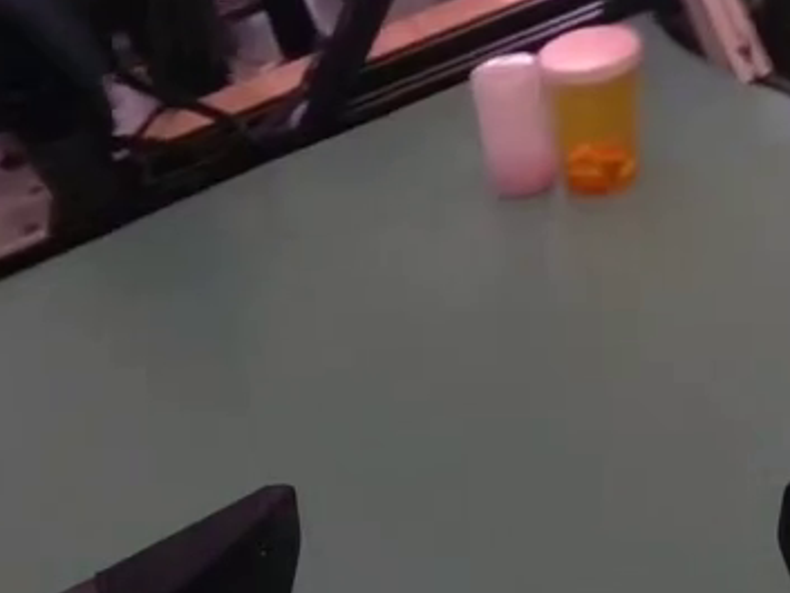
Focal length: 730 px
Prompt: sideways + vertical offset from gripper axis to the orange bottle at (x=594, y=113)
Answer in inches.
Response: right by 1.7 and up by 2.5

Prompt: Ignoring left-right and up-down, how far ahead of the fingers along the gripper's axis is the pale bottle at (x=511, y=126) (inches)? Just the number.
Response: 10.9

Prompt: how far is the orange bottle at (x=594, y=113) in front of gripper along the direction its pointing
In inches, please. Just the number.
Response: 10.2

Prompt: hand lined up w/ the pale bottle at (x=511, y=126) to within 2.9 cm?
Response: No

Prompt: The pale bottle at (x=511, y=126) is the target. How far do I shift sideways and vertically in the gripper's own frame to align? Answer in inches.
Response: right by 0.2 and up by 2.3

